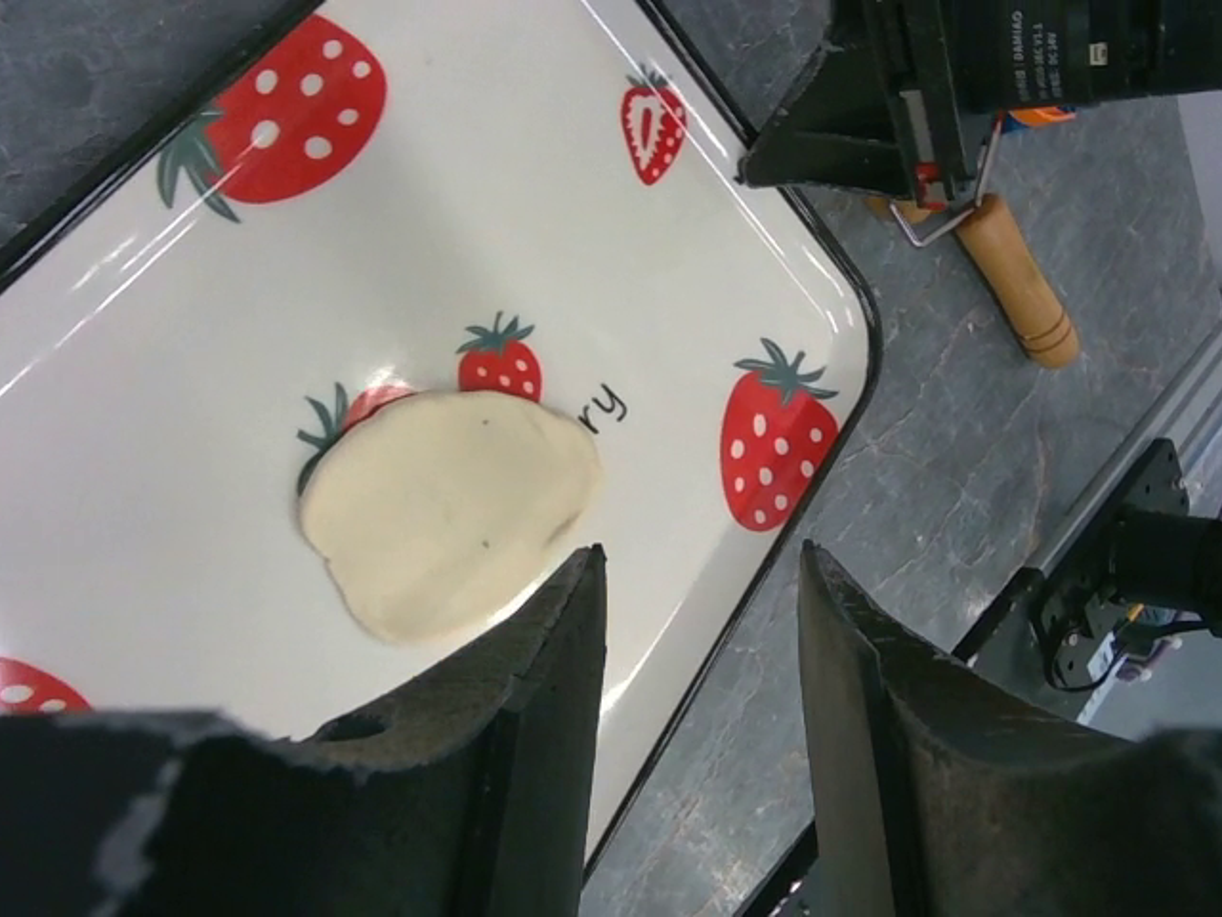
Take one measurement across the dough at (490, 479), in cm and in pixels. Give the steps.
Physical size ≈ 10.1 cm
Opposite edges: (331, 576), (580, 425)
Size in the image = √((580 − 331)² + (576 − 425)²) = 291 px
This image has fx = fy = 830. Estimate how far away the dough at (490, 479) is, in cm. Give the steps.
Depth = focal length × physical size ÷ size in the image = 830 × 10.1 ÷ 291 = 28.8 cm
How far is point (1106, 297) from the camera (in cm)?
55.9
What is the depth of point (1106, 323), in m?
0.56
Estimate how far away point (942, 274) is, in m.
0.45
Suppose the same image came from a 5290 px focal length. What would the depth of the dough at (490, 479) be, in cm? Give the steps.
Depth = focal length × physical size ÷ size in the image = 5290 × 10.1 ÷ 291 = 183.6 cm
